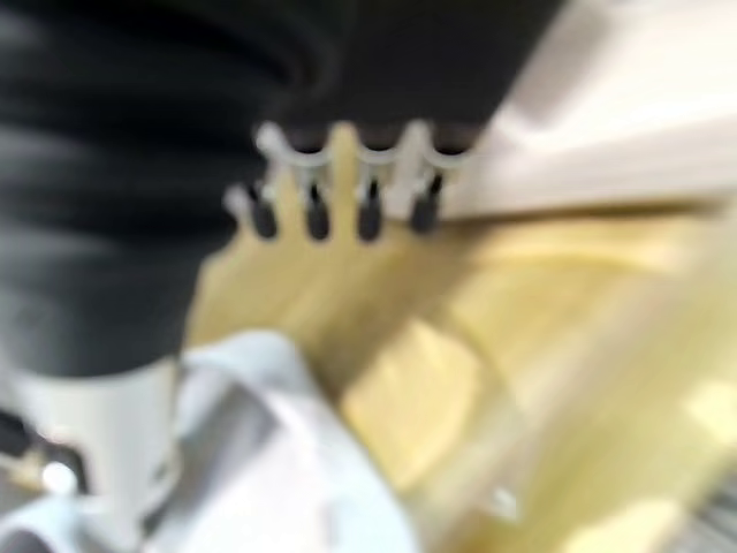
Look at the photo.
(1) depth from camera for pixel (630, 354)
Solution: 180 mm
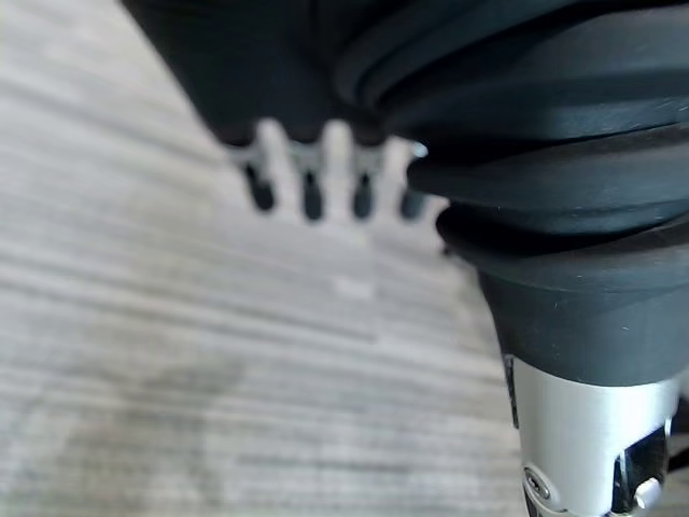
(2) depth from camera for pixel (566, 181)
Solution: 61 mm
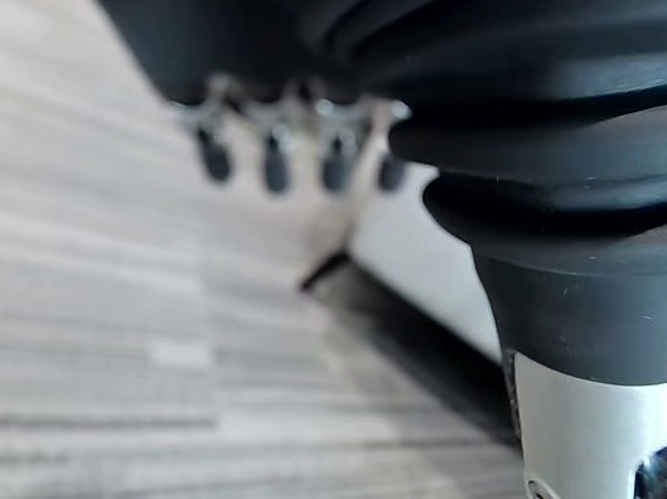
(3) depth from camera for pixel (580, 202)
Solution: 72 mm
